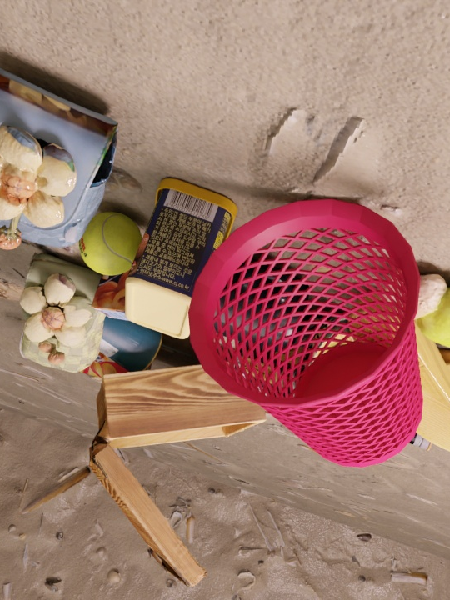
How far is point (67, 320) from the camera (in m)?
0.944
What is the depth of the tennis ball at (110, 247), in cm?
78.7
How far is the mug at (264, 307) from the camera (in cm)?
77.2
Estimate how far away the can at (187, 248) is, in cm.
72.7
